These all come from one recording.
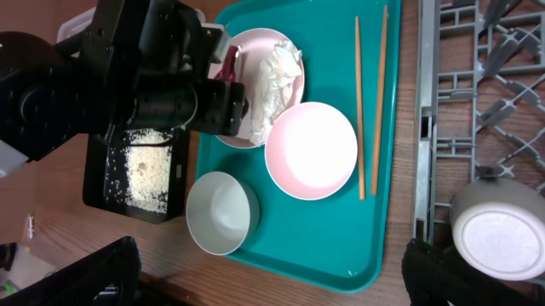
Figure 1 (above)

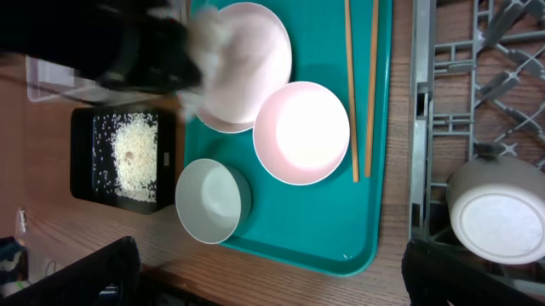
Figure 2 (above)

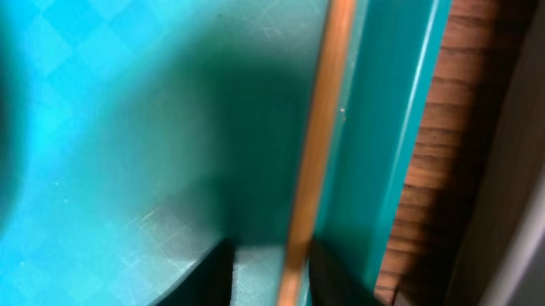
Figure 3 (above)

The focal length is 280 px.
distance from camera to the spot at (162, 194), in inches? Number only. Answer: 3.6
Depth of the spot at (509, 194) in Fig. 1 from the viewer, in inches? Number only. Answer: 8.2
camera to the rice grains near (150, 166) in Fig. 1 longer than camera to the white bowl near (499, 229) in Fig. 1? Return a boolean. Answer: true
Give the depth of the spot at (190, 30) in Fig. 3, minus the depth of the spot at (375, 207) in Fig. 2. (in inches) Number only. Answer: -9.0
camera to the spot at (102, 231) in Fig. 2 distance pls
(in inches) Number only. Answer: 23.4
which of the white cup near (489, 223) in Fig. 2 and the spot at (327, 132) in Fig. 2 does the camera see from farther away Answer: spot at (327, 132) in Fig. 2
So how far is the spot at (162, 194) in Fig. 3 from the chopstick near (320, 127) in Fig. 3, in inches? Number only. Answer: 2.2
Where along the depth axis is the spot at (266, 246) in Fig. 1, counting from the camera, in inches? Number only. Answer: 16.1
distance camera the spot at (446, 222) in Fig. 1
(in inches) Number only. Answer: 11.4
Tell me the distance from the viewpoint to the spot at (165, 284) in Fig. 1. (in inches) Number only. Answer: 20.0
